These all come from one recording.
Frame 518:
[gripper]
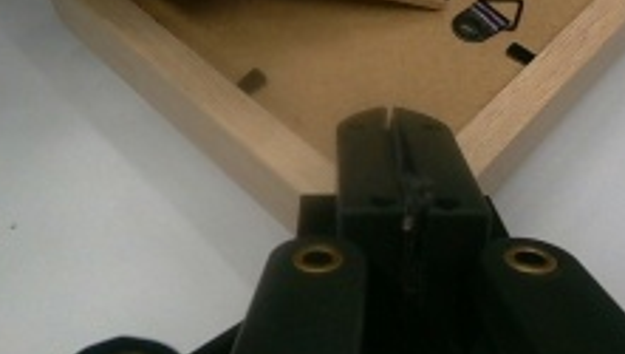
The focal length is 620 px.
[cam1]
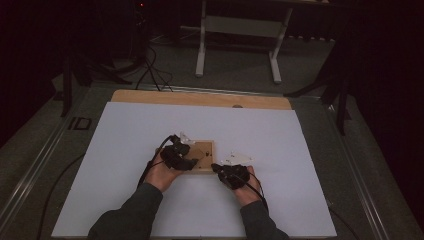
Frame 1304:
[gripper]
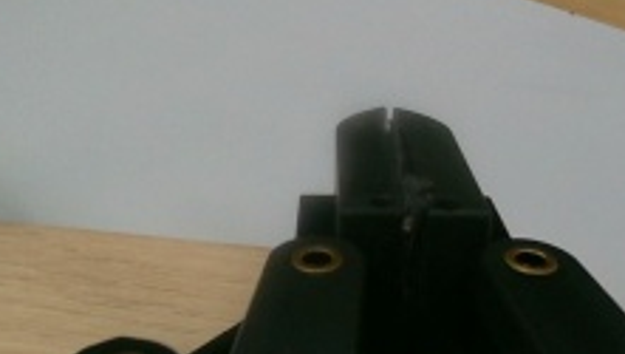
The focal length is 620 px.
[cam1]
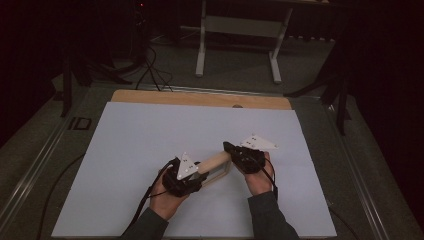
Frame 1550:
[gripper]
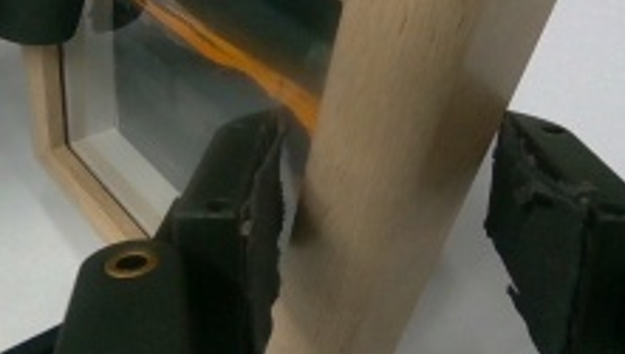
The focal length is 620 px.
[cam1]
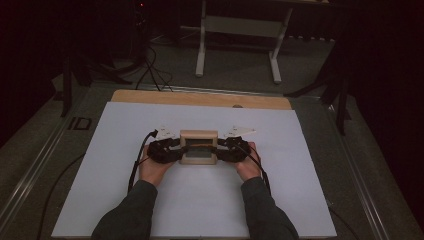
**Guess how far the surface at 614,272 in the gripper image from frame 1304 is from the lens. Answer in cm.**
23.6

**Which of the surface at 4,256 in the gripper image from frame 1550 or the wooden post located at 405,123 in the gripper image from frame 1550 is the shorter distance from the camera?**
wooden post located at 405,123 in the gripper image from frame 1550

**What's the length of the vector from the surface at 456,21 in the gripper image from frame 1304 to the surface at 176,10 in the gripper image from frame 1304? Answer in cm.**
17.9

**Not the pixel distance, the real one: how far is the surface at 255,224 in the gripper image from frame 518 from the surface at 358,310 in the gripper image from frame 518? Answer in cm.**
8.4

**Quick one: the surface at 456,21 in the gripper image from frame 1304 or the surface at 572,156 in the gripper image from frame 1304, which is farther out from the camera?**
surface at 456,21 in the gripper image from frame 1304

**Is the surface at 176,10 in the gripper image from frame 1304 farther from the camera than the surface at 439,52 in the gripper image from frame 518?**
yes

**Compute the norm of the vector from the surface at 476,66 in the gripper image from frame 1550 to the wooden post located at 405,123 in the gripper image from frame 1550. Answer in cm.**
1.1

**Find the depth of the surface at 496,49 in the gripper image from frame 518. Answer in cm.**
13.6

